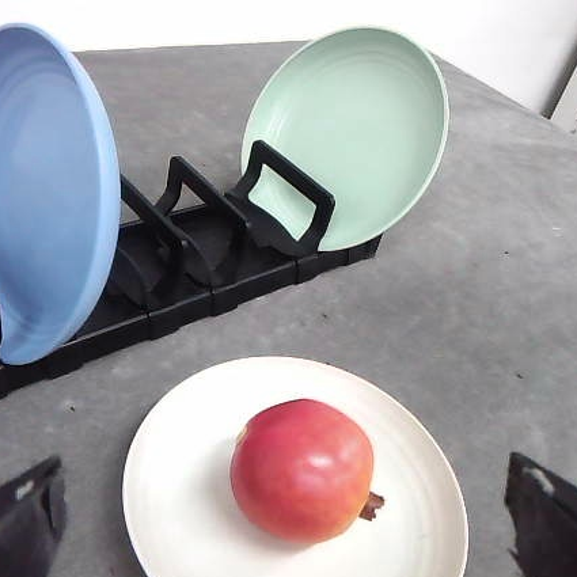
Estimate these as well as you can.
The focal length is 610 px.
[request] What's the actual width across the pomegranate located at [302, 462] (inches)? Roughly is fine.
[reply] Just about 3 in.
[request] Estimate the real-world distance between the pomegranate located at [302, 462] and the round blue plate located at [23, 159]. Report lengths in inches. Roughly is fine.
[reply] They're about 11 in apart.
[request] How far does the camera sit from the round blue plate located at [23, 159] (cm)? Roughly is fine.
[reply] Depth: 42 cm.
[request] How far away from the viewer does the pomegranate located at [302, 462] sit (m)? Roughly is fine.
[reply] Estimated at 0.31 m.
